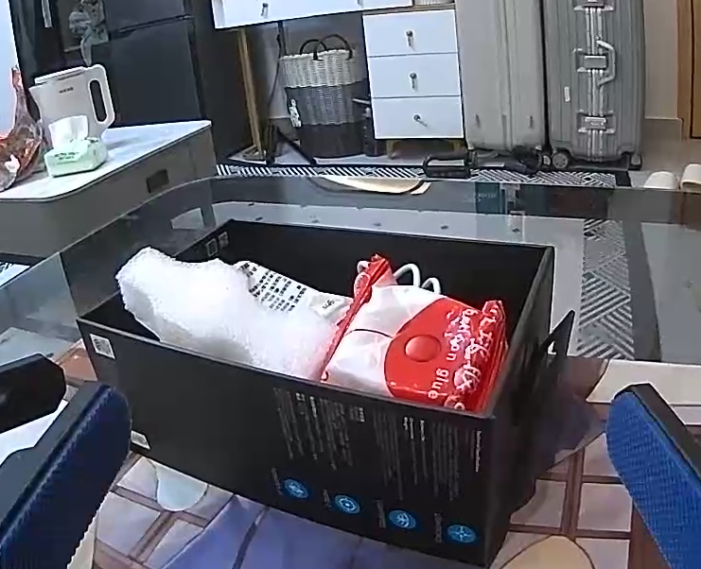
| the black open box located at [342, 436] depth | 185 mm |
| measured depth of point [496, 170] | 1954 mm |
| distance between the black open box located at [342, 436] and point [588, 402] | 139 mm |
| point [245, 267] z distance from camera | 285 mm |
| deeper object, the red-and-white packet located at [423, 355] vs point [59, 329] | Point [59, 329] |
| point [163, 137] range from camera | 1392 mm |
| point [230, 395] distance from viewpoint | 201 mm |
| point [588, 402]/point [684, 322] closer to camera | Point [588, 402] |
